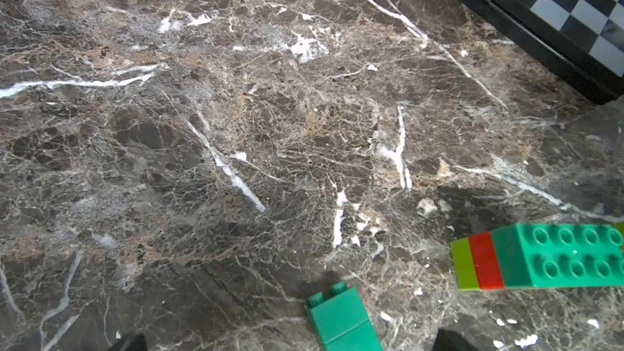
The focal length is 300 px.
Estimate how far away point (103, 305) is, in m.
0.17
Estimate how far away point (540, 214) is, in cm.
23.7
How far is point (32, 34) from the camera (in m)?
0.23
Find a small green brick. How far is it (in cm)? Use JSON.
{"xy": [546, 256], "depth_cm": 15.8}
